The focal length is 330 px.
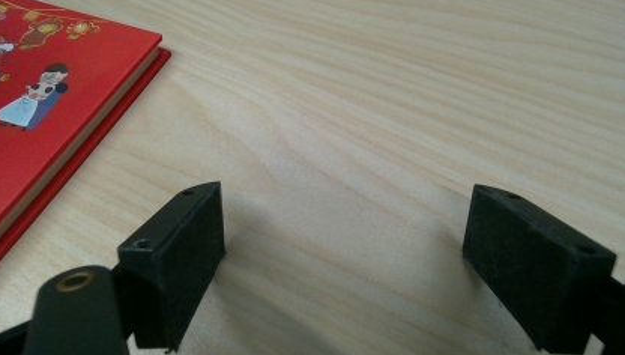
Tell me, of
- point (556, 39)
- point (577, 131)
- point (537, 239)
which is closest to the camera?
point (537, 239)

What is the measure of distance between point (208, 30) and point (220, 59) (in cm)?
2.1

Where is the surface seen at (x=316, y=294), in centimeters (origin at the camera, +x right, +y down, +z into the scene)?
(0.1, 3.5, 9.7)

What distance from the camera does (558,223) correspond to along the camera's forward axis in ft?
0.22

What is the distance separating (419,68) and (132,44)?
0.12m

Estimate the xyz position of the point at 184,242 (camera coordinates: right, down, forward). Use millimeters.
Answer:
(-25, 13, 62)

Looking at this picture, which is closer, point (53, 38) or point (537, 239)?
point (537, 239)

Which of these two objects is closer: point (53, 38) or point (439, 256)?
point (439, 256)

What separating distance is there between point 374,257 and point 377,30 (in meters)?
0.11

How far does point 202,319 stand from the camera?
0.306ft

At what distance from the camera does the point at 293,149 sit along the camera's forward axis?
0.12 meters

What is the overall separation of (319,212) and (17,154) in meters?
0.10

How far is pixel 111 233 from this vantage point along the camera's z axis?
105 mm

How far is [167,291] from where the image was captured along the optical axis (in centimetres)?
5.6

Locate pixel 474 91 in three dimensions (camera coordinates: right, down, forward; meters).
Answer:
(0.067, -0.036, 0.134)

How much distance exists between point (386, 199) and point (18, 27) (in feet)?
0.54

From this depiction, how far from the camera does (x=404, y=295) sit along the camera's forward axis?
96mm

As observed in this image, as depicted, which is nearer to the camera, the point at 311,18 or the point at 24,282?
the point at 24,282

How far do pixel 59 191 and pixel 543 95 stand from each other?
0.617 feet

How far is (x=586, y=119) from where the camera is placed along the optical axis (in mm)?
127

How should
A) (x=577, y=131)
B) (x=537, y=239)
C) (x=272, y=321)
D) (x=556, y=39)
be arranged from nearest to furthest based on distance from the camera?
(x=537, y=239) → (x=272, y=321) → (x=577, y=131) → (x=556, y=39)

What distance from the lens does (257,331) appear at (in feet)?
0.30

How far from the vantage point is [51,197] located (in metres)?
0.11
